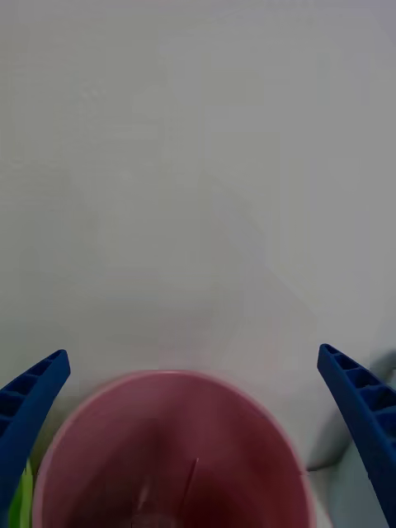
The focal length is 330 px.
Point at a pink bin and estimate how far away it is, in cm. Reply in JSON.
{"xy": [165, 445], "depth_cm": 29.0}
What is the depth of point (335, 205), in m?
0.238
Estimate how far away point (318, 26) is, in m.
0.177
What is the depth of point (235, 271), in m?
0.244
